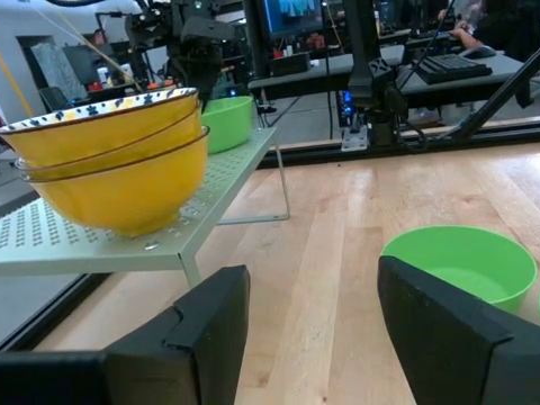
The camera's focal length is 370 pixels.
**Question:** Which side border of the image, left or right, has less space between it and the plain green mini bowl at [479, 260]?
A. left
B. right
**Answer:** B. right

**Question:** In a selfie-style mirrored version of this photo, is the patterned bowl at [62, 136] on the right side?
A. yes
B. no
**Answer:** A. yes

